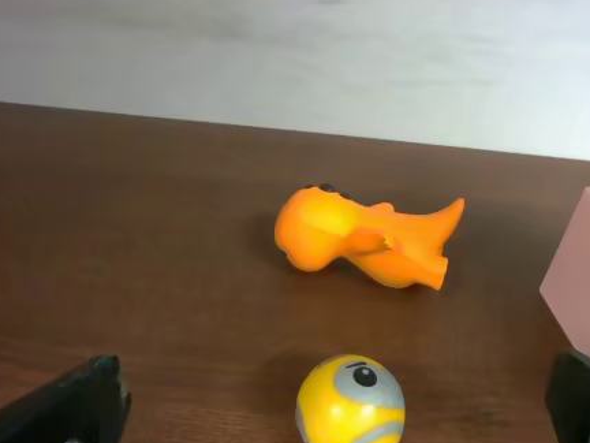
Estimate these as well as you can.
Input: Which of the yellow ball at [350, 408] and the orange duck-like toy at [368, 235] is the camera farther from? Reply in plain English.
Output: Of the yellow ball at [350, 408] and the orange duck-like toy at [368, 235], the one sitting further away is the orange duck-like toy.
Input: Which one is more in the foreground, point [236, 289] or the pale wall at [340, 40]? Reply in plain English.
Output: From the camera's viewpoint, the closer of point [236, 289] and the pale wall at [340, 40] is point [236, 289].
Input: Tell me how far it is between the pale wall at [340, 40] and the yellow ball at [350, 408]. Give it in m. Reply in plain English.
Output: The real-world distance between the pale wall at [340, 40] and the yellow ball at [350, 408] is approximately 0.463m.
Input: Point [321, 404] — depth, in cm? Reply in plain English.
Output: The distance from the camera to point [321, 404] is 21.6cm.
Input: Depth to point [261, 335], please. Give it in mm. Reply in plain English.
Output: In camera coordinates, point [261, 335] has a depth of 316mm.
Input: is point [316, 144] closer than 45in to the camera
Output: Yep.
